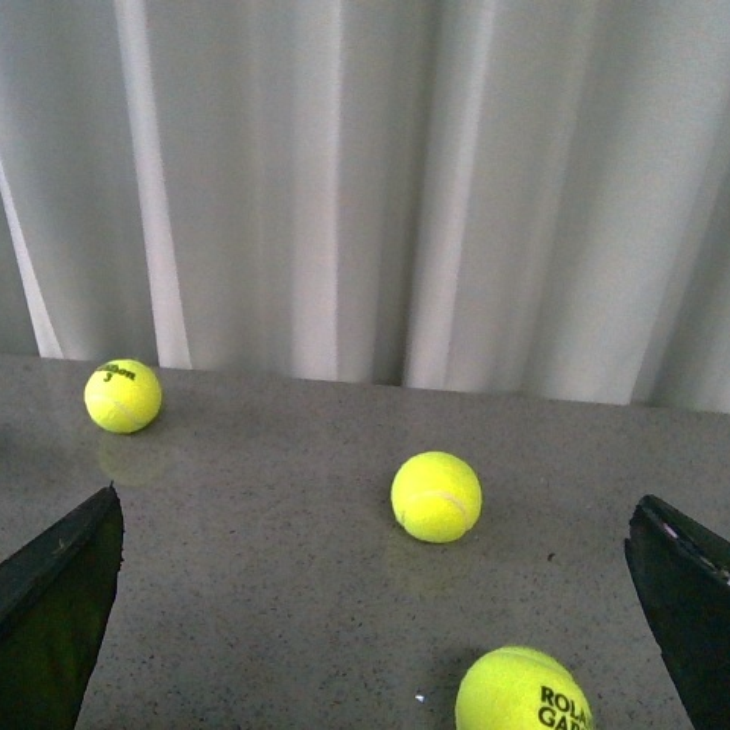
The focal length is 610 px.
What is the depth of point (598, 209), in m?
0.56
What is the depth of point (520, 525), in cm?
48.5
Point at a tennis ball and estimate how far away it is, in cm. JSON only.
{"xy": [438, 501], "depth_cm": 44.1}
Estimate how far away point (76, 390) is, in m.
0.65
